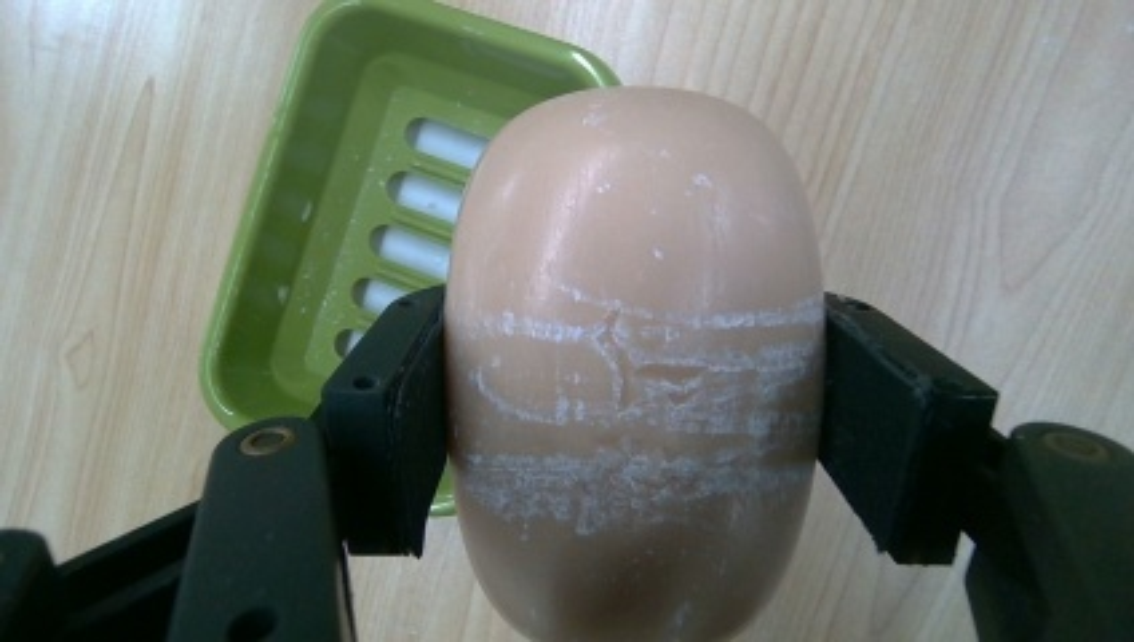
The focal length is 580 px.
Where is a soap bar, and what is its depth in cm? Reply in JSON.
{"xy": [635, 295], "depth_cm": 6.5}
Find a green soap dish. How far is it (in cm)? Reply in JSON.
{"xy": [415, 76], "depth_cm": 16.8}
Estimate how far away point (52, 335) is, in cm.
20.2
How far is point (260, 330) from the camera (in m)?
0.17
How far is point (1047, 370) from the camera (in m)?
0.17
